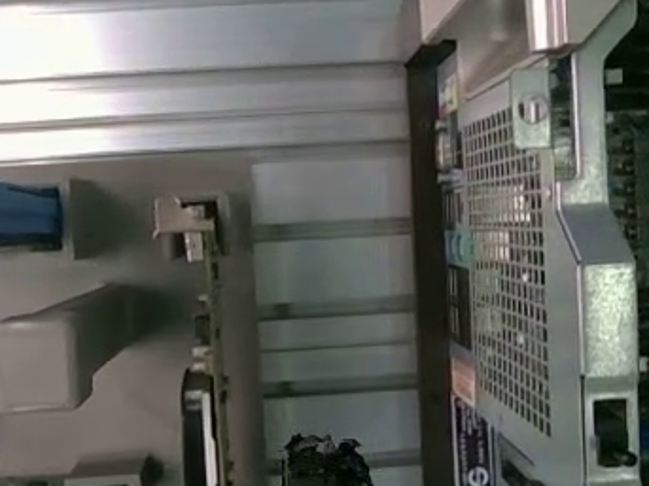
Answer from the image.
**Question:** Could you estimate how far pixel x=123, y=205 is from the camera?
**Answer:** Close to 36.4 centimeters.

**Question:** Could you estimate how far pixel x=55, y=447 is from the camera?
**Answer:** Looks like 36.3 centimeters.

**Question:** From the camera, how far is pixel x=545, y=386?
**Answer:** Around 24.4 centimeters.

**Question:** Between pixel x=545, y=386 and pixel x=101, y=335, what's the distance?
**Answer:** I'd say 16.2 centimeters.

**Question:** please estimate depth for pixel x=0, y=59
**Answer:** Maybe 36.2 centimeters.

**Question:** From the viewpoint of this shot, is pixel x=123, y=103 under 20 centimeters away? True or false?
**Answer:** False

